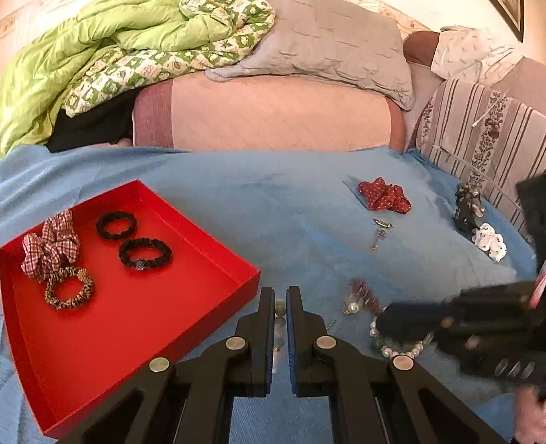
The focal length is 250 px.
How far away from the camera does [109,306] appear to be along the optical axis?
0.190 meters

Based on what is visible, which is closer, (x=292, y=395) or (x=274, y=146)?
(x=292, y=395)

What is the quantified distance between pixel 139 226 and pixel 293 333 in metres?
0.274

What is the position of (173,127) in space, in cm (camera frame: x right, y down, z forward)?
(-22.7, -21.7, 50.2)

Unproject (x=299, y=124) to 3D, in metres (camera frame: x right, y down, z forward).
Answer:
(0.065, -0.249, 0.592)

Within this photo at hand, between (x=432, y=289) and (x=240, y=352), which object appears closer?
(x=240, y=352)

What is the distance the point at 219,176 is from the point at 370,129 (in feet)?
1.622

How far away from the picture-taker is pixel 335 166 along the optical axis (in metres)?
0.534

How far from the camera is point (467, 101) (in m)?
0.495

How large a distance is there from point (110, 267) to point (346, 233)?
0.308 metres

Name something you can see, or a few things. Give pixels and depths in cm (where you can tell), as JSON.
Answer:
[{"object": "red tray", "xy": [218, 259], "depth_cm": 25.3}, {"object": "green quilt", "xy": [82, 54]}, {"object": "blue cloth", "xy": [242, 195], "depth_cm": 38.4}]

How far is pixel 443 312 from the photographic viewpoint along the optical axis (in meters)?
0.121

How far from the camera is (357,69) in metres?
0.583

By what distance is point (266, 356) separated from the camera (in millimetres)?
74

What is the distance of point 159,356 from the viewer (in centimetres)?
14.1

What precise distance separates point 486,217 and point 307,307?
50.8cm

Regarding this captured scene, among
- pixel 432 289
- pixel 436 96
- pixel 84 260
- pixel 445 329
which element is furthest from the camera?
pixel 436 96

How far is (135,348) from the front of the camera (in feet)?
0.544
